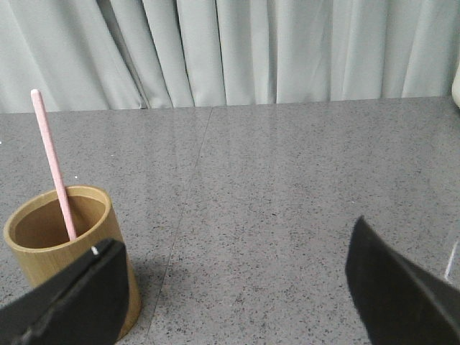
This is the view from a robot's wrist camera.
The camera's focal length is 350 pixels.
From the lens, the cup is about 12.2 inches away.
From the lens, the pale pink chopstick is about 12.0 inches away.
In this image, the pale pink chopstick sits on the gripper's left.
The lateral offset of the cup from the gripper fingertips is 6.7 inches left.
